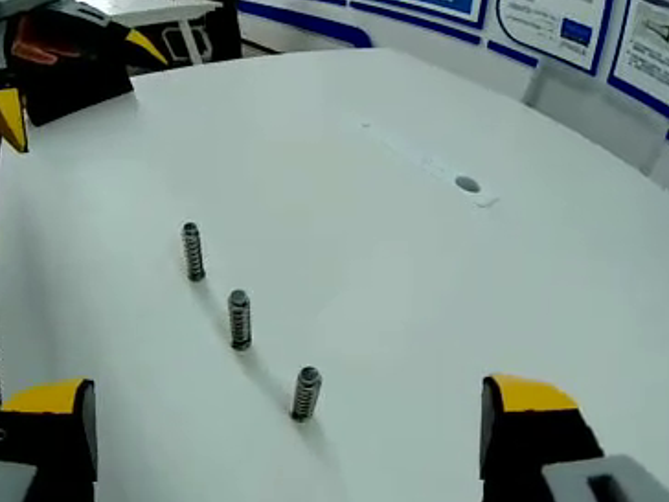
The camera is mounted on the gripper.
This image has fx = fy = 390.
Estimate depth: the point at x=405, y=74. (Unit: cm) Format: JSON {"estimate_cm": 96.7}
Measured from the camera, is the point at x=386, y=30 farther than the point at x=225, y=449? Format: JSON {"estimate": true}
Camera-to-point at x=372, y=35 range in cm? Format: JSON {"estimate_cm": 265.6}
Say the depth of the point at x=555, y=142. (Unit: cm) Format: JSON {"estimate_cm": 76.4}
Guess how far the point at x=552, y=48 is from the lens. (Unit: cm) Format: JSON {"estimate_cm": 169.5}
